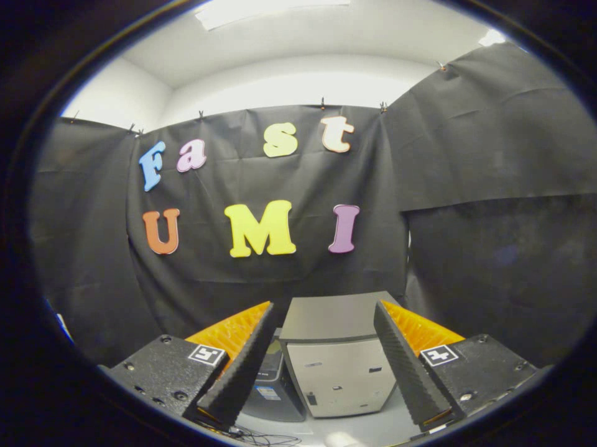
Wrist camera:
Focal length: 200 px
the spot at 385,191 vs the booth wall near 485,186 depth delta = 55.0 centimetres
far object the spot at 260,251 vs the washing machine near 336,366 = The spot at 260,251
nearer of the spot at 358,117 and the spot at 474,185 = The spot at 474,185
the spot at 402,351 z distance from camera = 7.3 centimetres
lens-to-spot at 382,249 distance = 97.2 centimetres
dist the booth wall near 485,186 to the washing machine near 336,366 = 79.7 centimetres
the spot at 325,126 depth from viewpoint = 102.5 centimetres
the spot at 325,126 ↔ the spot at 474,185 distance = 86.5 centimetres
